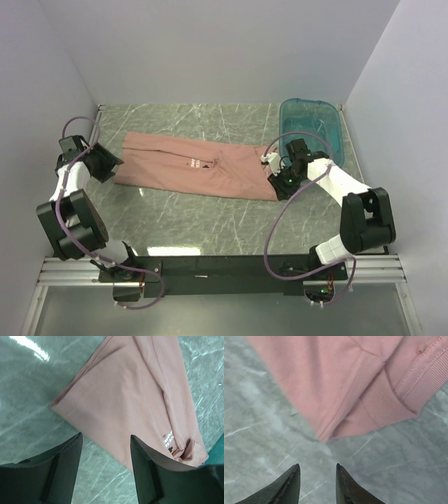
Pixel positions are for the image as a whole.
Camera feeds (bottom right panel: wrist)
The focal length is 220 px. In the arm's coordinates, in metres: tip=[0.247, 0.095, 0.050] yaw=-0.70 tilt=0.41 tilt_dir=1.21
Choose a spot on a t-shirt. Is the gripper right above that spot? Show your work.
T-shirt: pixel (326, 357)
Going straight down, the gripper lands at: (325, 442)
Error right in the image: about 0.002 m
Error up in the image: about 0.069 m
Image right, in the arm's axes = (cos(yaw), sin(yaw)) = (cos(-0.70), sin(-0.70)) = (0.765, -0.644)
Image up, in the arm's axes = (-sin(yaw), cos(yaw)) = (0.644, 0.765)
Move = error right * image right + error up * image up = 0.002 * (0.765, -0.644) + 0.069 * (0.644, 0.765) = (0.046, 0.051) m
New position = tip + move = (0.247, 0.095) + (0.046, 0.051) = (0.293, 0.146) m
Distance to move = sqrt(0.046^2 + 0.051^2) = 0.069 m
Lined up (within 0.02 m)? 0.069 >= 0.02, so no
